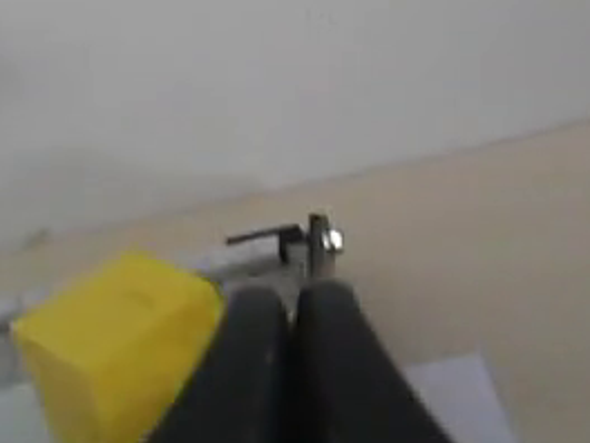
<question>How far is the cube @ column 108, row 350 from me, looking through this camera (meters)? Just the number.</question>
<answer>0.406</answer>
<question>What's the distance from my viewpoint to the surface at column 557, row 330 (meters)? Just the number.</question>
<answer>0.513</answer>
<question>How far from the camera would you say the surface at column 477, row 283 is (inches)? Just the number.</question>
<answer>22.1</answer>
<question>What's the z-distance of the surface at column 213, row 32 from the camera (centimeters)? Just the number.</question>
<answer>64.3</answer>
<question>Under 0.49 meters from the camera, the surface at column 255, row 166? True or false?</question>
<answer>false</answer>
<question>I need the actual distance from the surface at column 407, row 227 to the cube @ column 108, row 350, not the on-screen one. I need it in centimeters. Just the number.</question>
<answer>25.9</answer>
